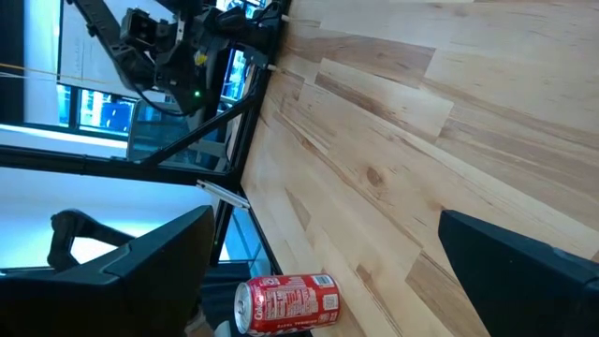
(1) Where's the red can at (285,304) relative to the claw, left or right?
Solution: left
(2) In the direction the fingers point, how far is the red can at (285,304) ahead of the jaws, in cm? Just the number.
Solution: 17.4
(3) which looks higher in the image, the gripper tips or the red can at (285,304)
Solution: the gripper tips
